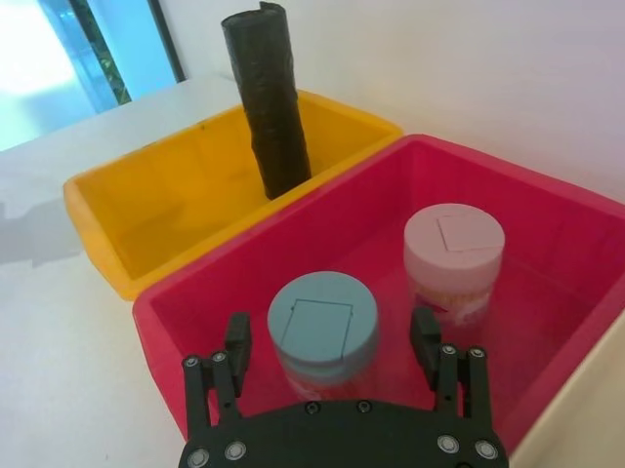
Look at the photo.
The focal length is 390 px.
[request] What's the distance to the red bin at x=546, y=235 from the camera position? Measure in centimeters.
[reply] 24.5
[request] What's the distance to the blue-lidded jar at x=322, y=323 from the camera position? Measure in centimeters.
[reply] 16.7
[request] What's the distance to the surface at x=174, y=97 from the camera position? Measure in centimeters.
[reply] 60.2
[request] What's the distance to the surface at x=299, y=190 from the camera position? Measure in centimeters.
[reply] 26.7
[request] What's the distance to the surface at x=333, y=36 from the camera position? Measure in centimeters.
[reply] 41.0
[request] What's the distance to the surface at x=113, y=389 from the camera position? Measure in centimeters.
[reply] 25.4
